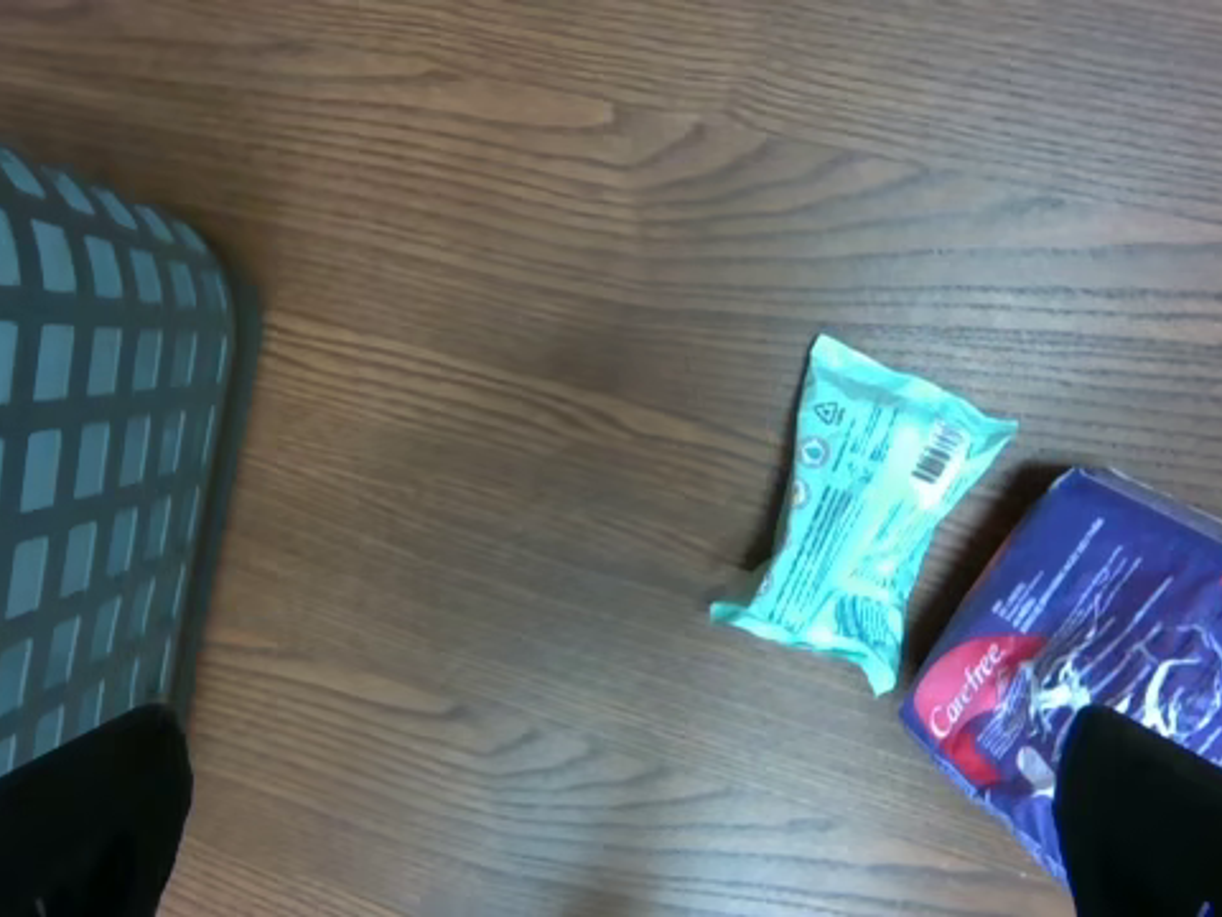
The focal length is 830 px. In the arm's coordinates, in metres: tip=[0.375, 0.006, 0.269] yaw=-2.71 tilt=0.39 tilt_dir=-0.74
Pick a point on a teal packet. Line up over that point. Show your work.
Teal packet: at (899, 444)
Where the gripper would land: (701, 478)
Gap right in the image ~ 0.079 m
Gap up in the image ~ 0.020 m
Image right, in the arm's axes = (cos(yaw), sin(yaw)) = (cos(-2.71), sin(-2.71)) = (-0.908, -0.418)
Image up, in the arm's axes = (-sin(yaw), cos(yaw)) = (0.418, -0.908)
Move = gap right * image right + gap up * image up = 0.079 * (-0.908, -0.418) + 0.020 * (0.418, -0.908) = (-0.063, -0.051) m
Goal = tip + move = (0.375, 0.006) + (-0.063, -0.051) = (0.312, -0.045) m
Distance to move = sqrt((-0.063)**2 + (-0.051)**2) = 0.081 m
Lined up already (within 0.02 m)? 0.081 >= 0.02, so no
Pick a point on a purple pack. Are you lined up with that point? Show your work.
Purple pack: at (1144, 612)
Where the gripper would land: (701, 478)
Gap right in the image ~ 0.149 m
Gap up in the image ~ -0.030 m
Image right, in the arm's axes = (cos(yaw), sin(yaw)) = (cos(-2.71), sin(-2.71)) = (-0.908, -0.418)
Image up, in the arm's axes = (-sin(yaw), cos(yaw)) = (0.418, -0.908)
Move = gap right * image right + gap up * image up = 0.149 * (-0.908, -0.418) + (-0.030) * (0.418, -0.908) = (-0.148, -0.035) m
Goal = tip + move = (0.375, 0.006) + (-0.148, -0.035) = (0.227, -0.029) m
Distance to move = sqrt((-0.148)**2 + (-0.035)**2) = 0.152 m
Lined up (within 0.02 m)? 0.152 >= 0.02, so no
